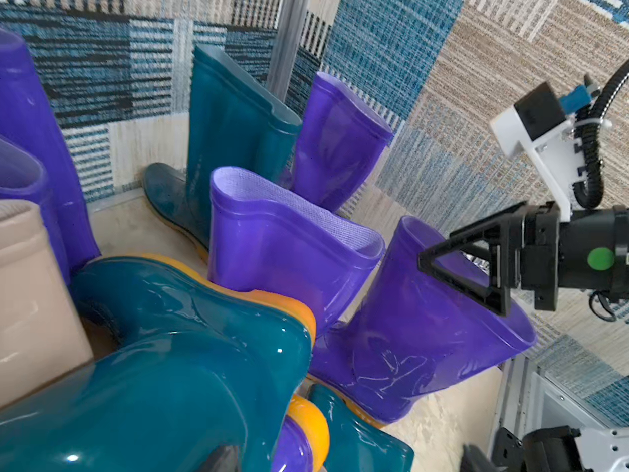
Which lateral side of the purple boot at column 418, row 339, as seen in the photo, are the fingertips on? left
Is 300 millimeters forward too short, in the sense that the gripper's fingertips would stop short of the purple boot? No
